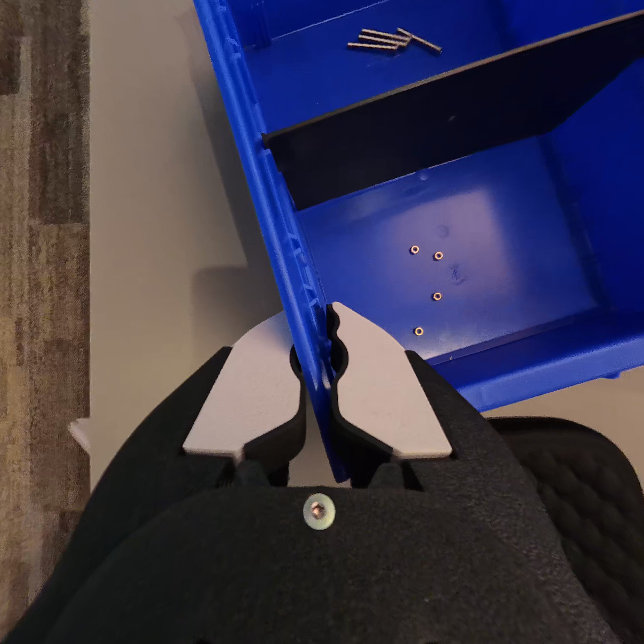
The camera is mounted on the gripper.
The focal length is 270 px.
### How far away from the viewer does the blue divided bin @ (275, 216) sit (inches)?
4.2 inches

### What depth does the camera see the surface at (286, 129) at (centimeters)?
11.6 centimeters

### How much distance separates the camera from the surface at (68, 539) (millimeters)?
923 millimeters

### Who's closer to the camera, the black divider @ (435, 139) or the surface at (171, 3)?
The black divider @ (435, 139)

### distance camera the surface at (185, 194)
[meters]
0.199 meters

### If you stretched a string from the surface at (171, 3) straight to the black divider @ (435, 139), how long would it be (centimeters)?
23.0 centimeters

